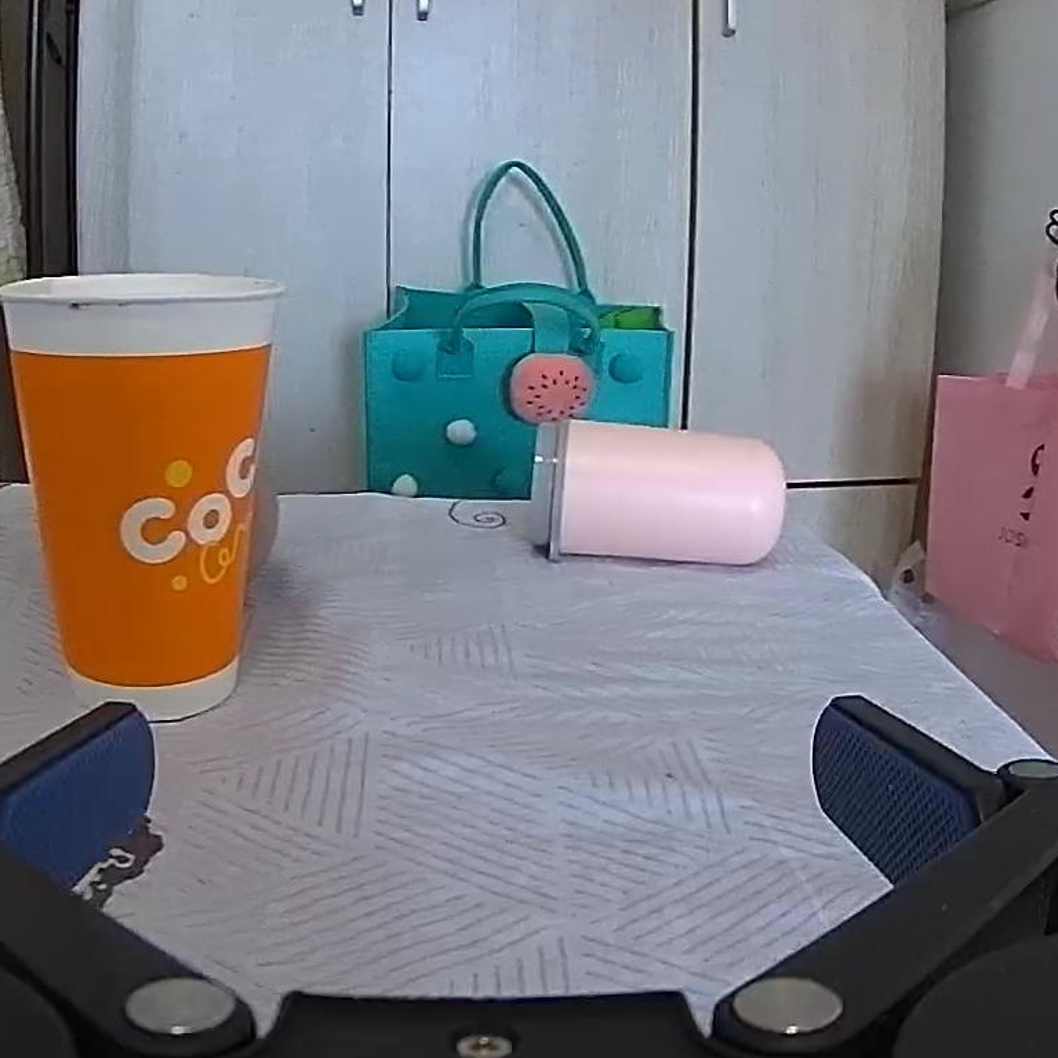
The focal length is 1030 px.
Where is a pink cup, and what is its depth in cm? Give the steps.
Pixel: (617, 490)
Endpoints: (533, 488), (785, 496)
Size in pixels = √((785 - 533)² + (496 - 488)²) = 252 px
True size ≈ 11.3 cm
Depth = focal length × true size / size in pixels = 1030 × 11.3 / 252 = 46.2 cm
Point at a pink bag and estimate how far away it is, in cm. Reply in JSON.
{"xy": [1037, 534], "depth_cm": 88.8}
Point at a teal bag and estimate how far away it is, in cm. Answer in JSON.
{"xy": [464, 371], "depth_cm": 95.6}
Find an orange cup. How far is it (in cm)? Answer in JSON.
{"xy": [141, 378], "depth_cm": 27.2}
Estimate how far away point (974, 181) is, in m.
1.149
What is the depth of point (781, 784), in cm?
28.3
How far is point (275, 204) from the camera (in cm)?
108.5
